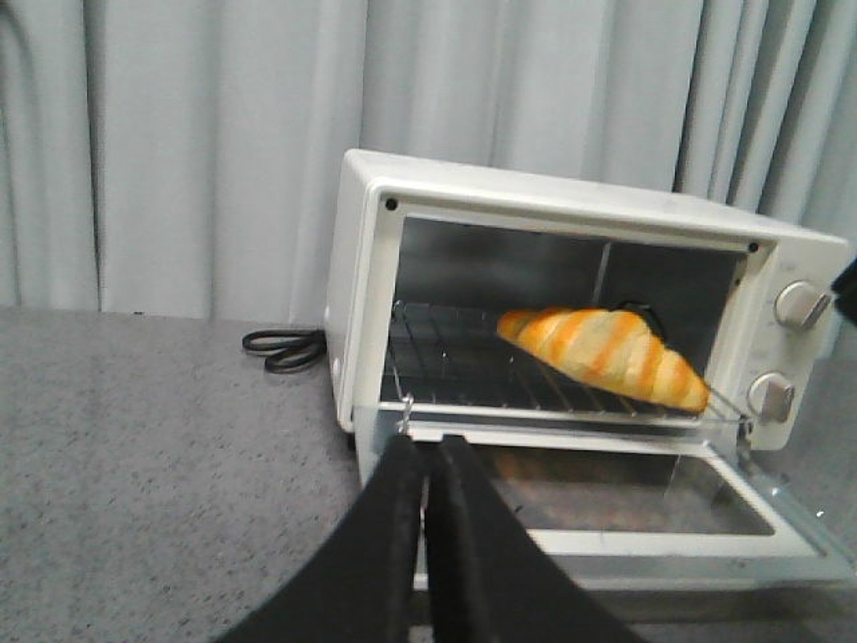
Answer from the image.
the bread at pixel x=608, y=348 width estimate	6cm
the bread at pixel x=608, y=348 camera range	47cm
the bread at pixel x=608, y=348 tip-to-tip length	15cm
